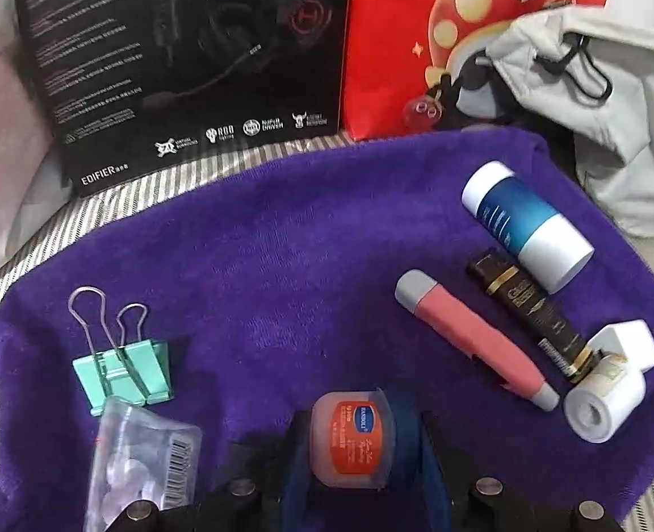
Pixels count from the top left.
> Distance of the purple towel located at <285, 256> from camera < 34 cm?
yes
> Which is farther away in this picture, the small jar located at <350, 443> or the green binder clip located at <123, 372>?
the green binder clip
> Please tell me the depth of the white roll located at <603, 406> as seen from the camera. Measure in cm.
9.8 cm
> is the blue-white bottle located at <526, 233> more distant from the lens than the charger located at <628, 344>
yes
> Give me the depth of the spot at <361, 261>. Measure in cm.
17.1 cm
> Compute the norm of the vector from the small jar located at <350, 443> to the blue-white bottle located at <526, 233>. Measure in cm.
13.2 cm
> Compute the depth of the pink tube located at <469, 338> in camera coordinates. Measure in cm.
13.3 cm
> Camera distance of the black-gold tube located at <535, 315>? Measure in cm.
14.2 cm
